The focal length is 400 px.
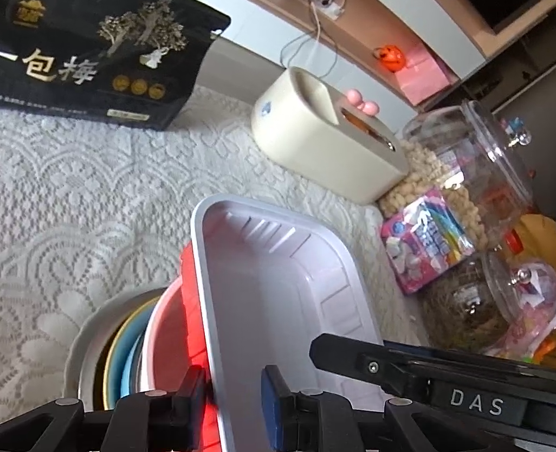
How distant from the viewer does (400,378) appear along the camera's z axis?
0.505ft

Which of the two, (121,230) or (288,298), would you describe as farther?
(121,230)

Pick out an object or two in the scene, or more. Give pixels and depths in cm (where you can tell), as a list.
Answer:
- rectangular tray [285, 299]: 23.4 cm
- pink bowl [166, 342]
- cream tissue box [323, 136]: 52.5 cm
- black snack bag [90, 66]: 33.8 cm
- pink sweet packet [426, 239]: 61.5 cm
- blue plate [129, 361]: 21.2 cm

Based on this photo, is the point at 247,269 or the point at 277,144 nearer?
the point at 247,269

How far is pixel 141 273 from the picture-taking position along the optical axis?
1.119 feet

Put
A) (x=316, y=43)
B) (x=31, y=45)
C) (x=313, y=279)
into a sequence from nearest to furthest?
1. (x=313, y=279)
2. (x=31, y=45)
3. (x=316, y=43)

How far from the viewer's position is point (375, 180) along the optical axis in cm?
60.6

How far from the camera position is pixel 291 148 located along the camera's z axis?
0.543 meters

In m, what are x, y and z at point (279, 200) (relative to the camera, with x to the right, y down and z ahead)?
(0.003, -0.033, 0.527)

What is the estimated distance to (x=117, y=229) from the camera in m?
0.348

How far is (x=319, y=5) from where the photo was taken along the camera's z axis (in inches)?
73.97

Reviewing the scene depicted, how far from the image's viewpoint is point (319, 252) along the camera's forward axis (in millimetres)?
247

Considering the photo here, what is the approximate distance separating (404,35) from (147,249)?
225.9cm

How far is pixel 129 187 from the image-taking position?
15.08 inches

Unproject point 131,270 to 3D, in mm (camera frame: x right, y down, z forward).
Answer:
(-127, 37, 336)

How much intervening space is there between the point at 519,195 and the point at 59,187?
26.93 inches

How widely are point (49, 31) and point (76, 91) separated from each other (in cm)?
7.4

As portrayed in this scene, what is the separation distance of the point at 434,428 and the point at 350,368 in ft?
0.327
